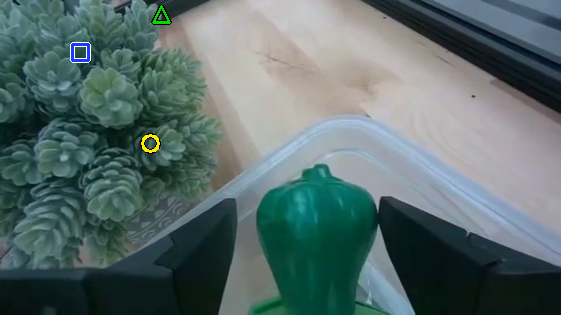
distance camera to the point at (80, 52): 114 millimeters
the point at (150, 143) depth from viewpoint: 115 millimeters
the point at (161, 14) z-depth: 398 millimeters
